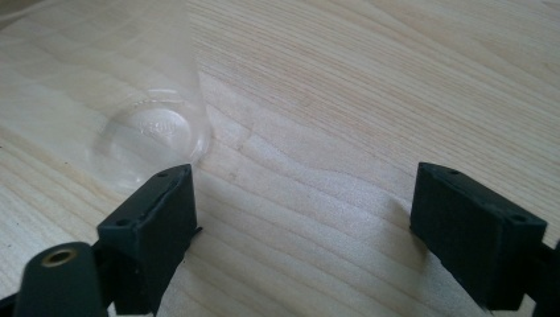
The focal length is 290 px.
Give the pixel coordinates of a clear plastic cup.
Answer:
[151,126]

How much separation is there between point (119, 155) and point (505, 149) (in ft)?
0.521

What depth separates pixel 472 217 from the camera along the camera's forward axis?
6.5cm

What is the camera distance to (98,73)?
0.451 feet

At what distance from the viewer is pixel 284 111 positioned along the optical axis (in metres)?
0.128

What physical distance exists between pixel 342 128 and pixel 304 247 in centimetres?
5.3

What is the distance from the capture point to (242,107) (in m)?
0.129

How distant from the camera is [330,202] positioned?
0.107 m

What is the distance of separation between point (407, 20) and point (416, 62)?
0.110ft

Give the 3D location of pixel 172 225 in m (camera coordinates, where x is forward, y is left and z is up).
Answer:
(0.072, 0.027, -0.017)

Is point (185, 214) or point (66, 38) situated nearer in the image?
point (185, 214)

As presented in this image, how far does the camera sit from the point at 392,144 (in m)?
0.120

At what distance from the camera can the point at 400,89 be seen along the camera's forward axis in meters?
0.135

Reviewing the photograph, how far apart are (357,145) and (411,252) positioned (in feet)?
0.148

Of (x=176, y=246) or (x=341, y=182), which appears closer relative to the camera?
(x=176, y=246)

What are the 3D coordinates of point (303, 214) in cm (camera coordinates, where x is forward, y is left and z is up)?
(10.4, -0.9, -2.0)

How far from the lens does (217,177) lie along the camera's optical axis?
0.111 meters

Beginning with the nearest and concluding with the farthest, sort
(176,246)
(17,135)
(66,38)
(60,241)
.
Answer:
(176,246)
(60,241)
(17,135)
(66,38)
